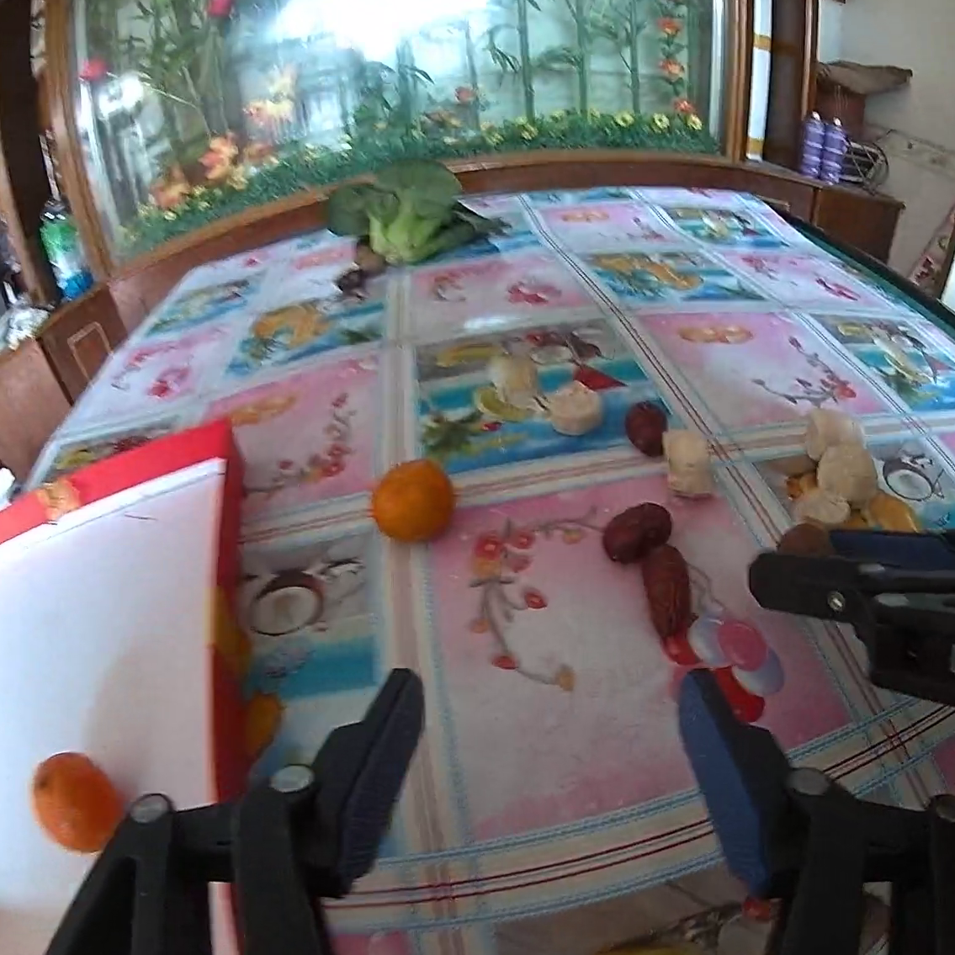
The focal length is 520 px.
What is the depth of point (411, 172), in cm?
35.0
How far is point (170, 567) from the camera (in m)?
0.176
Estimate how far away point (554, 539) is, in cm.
18.8
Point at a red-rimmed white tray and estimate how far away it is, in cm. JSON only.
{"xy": [107, 596], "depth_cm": 16.4}
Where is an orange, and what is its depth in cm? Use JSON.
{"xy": [416, 498], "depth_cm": 17.2}
